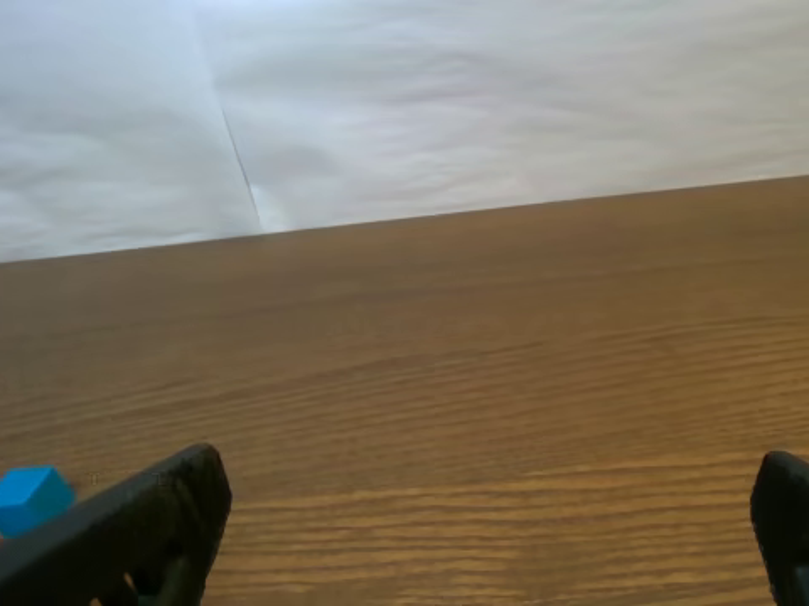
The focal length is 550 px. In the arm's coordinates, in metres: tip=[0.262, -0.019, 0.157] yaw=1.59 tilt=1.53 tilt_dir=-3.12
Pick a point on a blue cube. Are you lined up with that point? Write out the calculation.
Blue cube: at (26, 495)
Going straight down, the gripper lands: below the picture
Gap right in the picture ≈ -0.269 m
Gap up in the picture ≈ 0.131 m
Picture right, in the arm's axes = (cos(yaw), sin(yaw)) = (cos(1.59), sin(1.59)) = (-0.019, 1.000)
Picture up, in the arm's axes = (-sin(yaw), cos(yaw)) = (-1.000, -0.019)
Move = gap right × picture right + gap up × picture up = -0.269 × (-0.019, 1.000) + 0.131 × (-1.000, -0.019) = (-0.126, -0.271) m
Target = tip + move = (0.262, -0.019) + (-0.126, -0.271) = (0.136, -0.290) m
Length of the move = √((-0.126)² + (-0.271)²) = 0.299 m
Lined up (within 0.02 m)? 0.299 ≥ 0.02, so no
